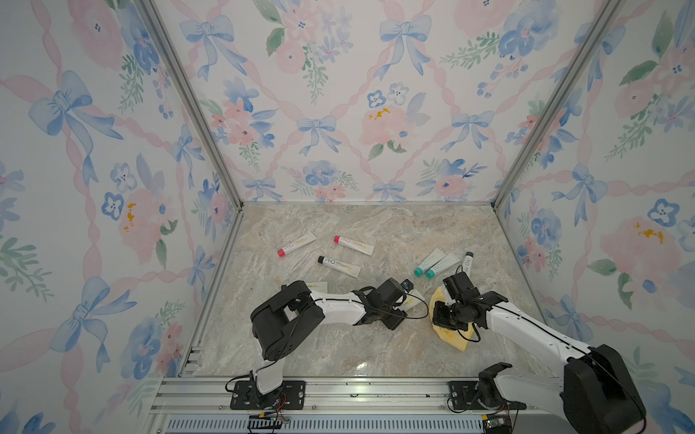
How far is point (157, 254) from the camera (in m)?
0.742
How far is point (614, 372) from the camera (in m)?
0.422
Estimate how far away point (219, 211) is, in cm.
113.0
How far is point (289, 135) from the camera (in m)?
1.009
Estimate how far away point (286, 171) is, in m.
1.134
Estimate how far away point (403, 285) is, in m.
0.805
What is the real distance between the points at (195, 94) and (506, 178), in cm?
122.1
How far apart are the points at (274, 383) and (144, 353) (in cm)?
37.8
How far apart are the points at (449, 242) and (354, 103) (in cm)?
64.6
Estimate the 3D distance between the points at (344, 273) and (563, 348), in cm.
66.9
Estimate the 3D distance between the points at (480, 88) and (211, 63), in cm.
84.7
